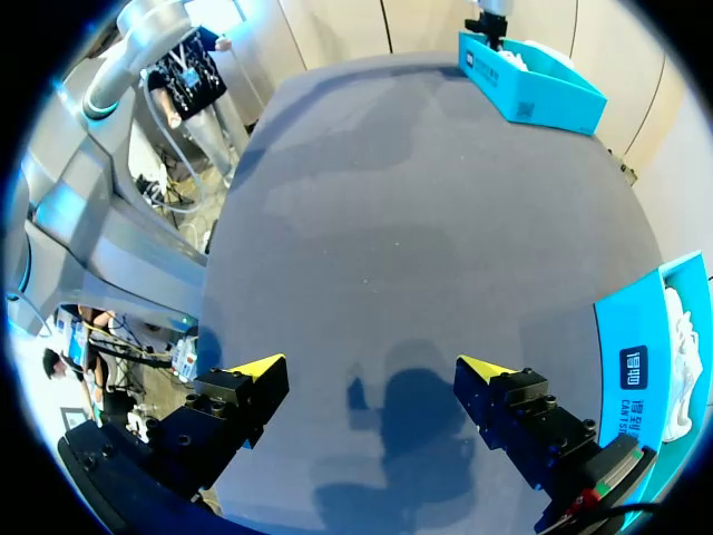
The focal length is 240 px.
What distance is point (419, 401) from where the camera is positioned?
240 mm

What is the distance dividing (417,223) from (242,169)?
1.408 ft

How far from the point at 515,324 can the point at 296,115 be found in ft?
2.197

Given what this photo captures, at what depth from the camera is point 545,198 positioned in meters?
0.297

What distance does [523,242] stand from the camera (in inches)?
11.06

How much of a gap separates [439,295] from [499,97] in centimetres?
48.1

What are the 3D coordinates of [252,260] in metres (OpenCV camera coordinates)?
(-0.197, -0.023, 0.351)

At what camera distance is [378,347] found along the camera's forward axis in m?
0.272

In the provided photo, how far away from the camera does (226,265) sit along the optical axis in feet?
1.177

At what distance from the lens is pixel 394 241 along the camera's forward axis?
0.316 metres

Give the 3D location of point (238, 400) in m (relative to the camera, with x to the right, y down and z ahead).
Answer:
(-0.046, 0.044, 0.063)

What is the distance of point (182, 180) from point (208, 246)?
2148 millimetres

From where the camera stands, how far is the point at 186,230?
1602mm

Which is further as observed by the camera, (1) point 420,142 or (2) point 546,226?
(1) point 420,142

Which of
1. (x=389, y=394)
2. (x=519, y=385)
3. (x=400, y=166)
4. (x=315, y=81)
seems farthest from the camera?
(x=315, y=81)

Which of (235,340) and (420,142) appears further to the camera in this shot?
(420,142)

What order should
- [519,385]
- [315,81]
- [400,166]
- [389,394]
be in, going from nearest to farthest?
[519,385]
[389,394]
[400,166]
[315,81]

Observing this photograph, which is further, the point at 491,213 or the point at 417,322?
the point at 491,213

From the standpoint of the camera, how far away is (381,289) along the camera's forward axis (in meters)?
0.296

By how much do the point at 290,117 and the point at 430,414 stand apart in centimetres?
70.7

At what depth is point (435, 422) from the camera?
8.95 inches

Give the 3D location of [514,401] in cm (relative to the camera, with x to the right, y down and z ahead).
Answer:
(5.2, 4.7, 6.5)

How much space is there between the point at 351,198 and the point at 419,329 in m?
0.221
